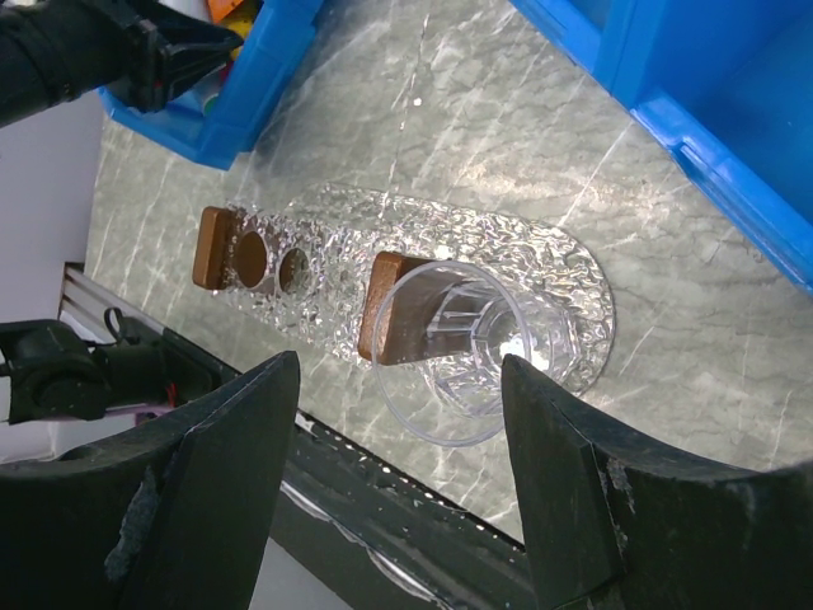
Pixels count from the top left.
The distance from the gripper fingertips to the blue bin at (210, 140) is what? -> 0.346 metres
